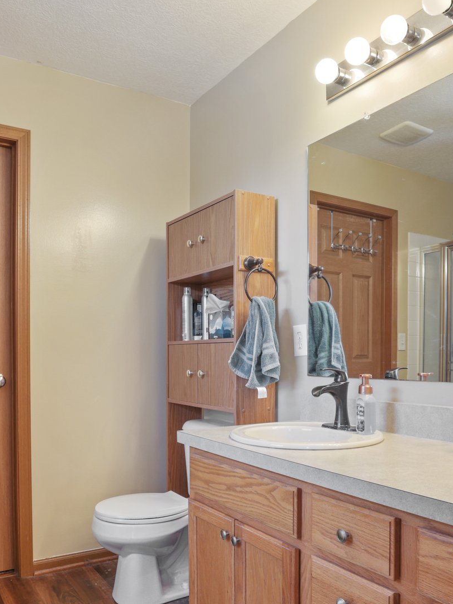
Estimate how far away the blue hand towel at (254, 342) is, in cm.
204.3
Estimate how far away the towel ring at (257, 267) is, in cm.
214.6
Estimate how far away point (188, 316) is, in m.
2.578
